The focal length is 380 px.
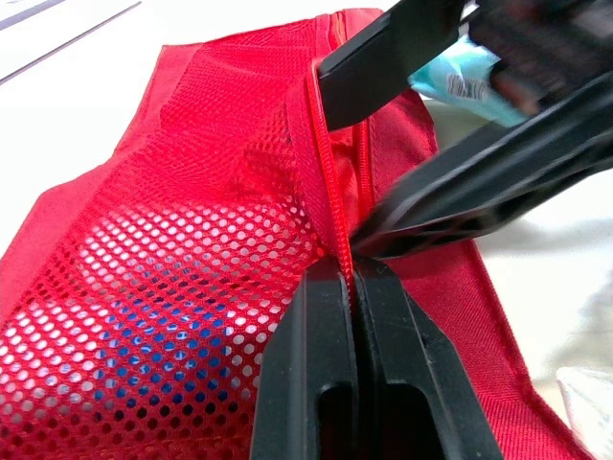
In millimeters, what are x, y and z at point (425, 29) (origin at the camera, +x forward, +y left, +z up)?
(128, -40, 69)

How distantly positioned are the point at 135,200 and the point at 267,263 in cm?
6.4

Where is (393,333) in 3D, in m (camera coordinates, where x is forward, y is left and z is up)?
(0.064, -0.014, -0.017)

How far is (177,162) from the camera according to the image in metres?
0.156

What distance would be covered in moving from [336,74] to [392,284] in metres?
0.079

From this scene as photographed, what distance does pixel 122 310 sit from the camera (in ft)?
0.347

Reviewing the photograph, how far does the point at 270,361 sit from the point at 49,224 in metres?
0.128

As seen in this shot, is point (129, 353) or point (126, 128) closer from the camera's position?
point (129, 353)

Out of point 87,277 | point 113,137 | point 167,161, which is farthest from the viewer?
point 113,137

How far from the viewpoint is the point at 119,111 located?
25.0cm

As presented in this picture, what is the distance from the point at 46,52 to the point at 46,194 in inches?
11.87

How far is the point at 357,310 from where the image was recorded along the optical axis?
0.072m

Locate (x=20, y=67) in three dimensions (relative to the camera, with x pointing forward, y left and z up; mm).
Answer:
(358, 276, 158)

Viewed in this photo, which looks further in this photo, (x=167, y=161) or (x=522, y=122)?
(x=167, y=161)

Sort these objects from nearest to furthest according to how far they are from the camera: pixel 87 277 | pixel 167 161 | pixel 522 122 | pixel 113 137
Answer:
pixel 522 122, pixel 87 277, pixel 167 161, pixel 113 137

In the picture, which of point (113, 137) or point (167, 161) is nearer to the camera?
point (167, 161)

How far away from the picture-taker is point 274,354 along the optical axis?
6.3 centimetres

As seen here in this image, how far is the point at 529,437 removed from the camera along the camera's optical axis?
0.089m

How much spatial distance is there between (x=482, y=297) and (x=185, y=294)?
0.089 metres

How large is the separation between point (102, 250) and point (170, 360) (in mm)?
51

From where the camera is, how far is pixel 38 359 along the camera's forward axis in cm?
9.7

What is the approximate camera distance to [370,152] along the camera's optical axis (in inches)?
6.24

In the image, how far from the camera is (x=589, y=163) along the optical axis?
0.087 m
